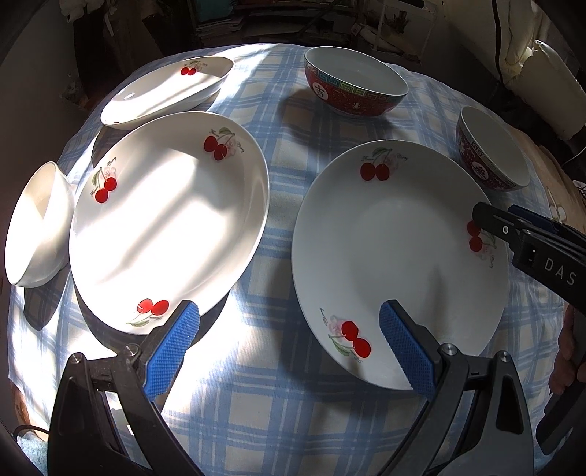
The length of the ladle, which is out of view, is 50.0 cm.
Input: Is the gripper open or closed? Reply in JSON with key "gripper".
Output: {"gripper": "open"}
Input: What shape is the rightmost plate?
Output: The rightmost plate is round.
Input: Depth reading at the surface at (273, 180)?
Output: Roughly 173 mm.
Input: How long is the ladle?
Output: The ladle is 50.0 cm long.
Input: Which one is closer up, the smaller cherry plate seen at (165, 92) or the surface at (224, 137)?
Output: The surface at (224, 137) is nearer the lens.
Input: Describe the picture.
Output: A gripper with blue pads reaches over a table with a checked blue and white cloth, set with white cherry-decorated plates and several bowls.
